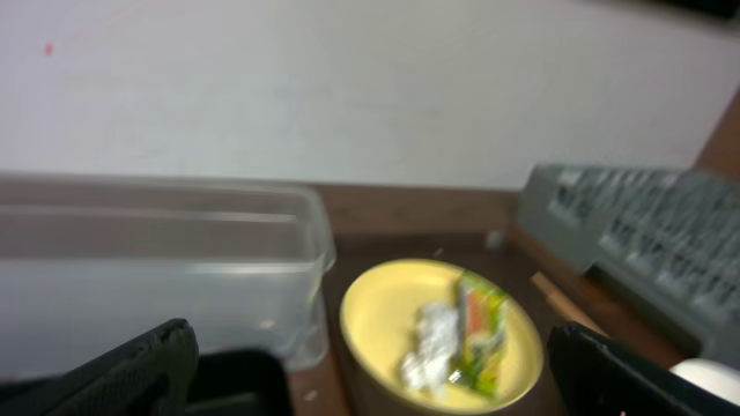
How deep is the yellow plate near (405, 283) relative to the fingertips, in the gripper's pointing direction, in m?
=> Approx. 0.264 m.
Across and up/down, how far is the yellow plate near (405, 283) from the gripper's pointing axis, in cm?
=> Right by 3.5 cm / down by 18.4 cm.
